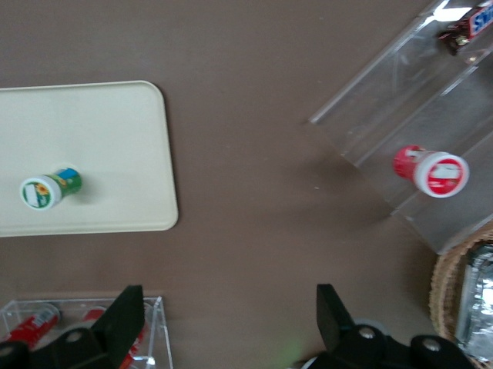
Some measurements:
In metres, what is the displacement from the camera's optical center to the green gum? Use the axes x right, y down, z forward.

[-0.316, 0.006, 0.458]

